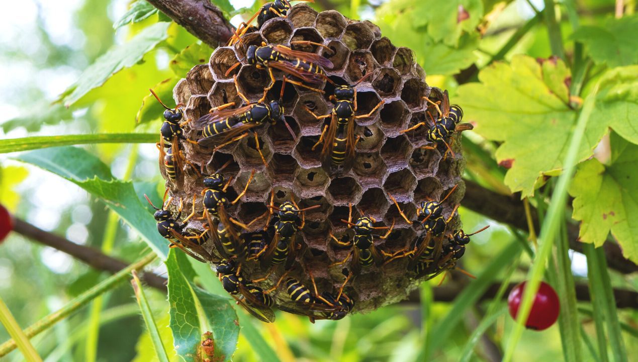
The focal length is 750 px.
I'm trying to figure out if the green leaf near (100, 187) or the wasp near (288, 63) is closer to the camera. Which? I'd say the wasp.
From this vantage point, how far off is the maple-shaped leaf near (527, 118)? I'd estimate 15.5 centimeters.
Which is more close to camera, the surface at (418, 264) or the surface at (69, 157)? The surface at (418, 264) is closer.
